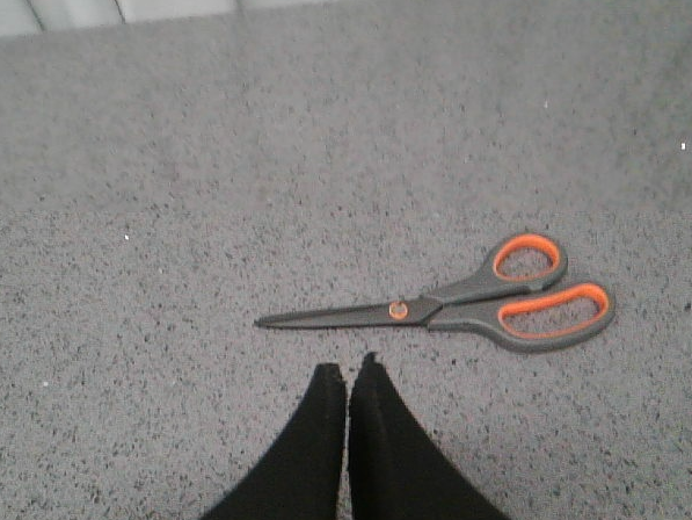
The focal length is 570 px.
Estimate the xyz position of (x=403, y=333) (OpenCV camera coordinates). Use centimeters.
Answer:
(3.3, 4.2, 32.5)

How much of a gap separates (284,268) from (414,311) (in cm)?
8.5

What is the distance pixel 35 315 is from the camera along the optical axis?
1.101 ft

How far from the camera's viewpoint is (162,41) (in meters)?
0.501

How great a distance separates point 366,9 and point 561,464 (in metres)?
0.422

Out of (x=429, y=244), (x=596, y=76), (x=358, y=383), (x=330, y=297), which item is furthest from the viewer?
(x=596, y=76)

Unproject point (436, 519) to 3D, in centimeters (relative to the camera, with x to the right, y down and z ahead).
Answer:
(1.0, 2.9, 6.6)

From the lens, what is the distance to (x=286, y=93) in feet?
1.491

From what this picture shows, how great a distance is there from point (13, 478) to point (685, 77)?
0.531 m

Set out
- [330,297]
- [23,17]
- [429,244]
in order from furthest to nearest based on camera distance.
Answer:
[23,17] > [429,244] > [330,297]

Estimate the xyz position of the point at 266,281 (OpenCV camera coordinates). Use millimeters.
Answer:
(-48, 13, 347)

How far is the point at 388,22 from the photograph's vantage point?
0.514m

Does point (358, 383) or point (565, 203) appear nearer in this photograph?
point (358, 383)

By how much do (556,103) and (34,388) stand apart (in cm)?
40.1

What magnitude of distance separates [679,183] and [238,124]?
12.42 inches

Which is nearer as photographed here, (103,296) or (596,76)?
(103,296)

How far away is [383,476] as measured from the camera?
7.6 centimetres

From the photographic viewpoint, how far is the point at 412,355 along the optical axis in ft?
1.040

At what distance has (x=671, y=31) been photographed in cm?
49.7

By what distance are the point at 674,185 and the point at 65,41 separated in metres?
0.502

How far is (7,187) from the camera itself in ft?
1.300

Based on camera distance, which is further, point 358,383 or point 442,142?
point 442,142

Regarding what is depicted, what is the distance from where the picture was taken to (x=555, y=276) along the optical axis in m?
0.335
